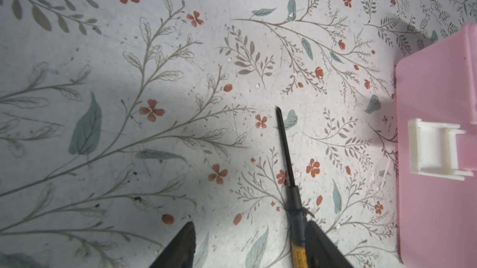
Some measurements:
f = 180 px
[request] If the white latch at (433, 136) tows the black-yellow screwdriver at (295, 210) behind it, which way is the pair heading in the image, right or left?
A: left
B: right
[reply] B
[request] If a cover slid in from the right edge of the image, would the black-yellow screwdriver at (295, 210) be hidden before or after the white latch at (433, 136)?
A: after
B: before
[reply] A
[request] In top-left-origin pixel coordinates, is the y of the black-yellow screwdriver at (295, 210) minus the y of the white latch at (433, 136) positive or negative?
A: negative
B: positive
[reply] B
